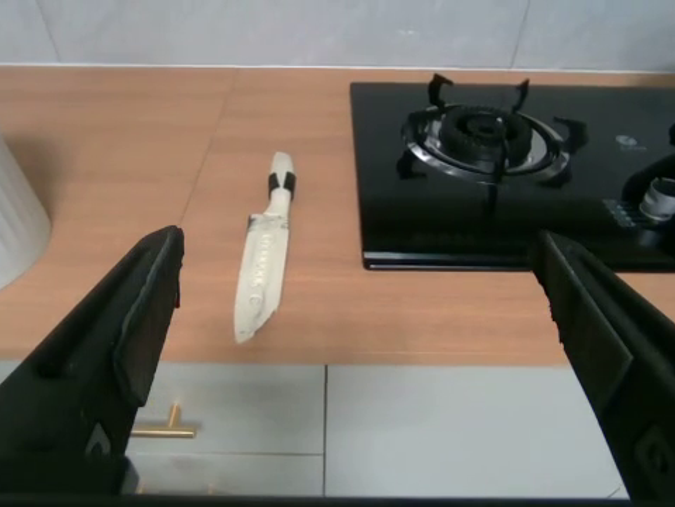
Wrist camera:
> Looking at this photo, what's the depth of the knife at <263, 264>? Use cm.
It's 40.9 cm away.
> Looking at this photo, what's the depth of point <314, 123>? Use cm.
It's 62.5 cm away.
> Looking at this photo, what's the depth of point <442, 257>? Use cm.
It's 43.4 cm away.
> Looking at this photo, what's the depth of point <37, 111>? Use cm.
It's 64.6 cm away.
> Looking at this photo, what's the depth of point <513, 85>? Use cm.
It's 71.2 cm away.
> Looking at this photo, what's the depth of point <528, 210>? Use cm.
It's 48.8 cm away.
